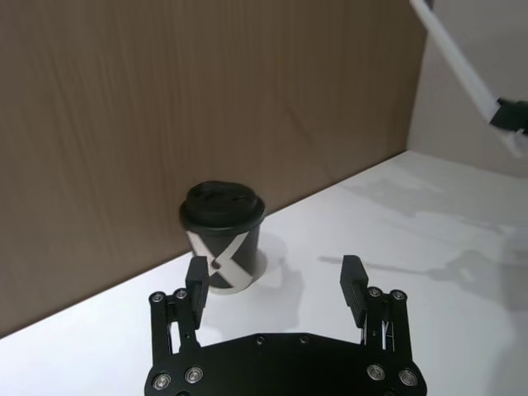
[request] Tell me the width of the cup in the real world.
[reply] 7.5 centimeters
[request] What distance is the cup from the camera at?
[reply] 32.2 centimeters
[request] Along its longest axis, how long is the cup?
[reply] 11.6 centimeters
